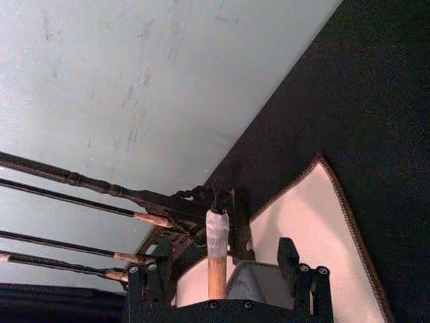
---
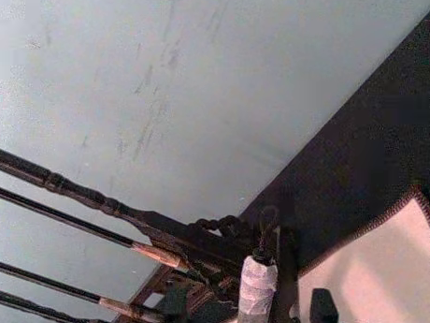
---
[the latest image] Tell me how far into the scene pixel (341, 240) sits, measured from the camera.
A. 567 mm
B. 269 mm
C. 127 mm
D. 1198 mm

B

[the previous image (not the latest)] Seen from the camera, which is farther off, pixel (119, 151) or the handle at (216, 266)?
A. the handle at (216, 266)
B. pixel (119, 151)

B

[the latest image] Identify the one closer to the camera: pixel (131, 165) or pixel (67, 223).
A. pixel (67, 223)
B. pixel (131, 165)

A

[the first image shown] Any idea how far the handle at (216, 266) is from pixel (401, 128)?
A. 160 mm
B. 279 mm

A

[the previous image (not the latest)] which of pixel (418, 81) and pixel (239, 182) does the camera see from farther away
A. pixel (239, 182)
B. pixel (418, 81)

A

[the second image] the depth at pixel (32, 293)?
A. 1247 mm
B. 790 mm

B

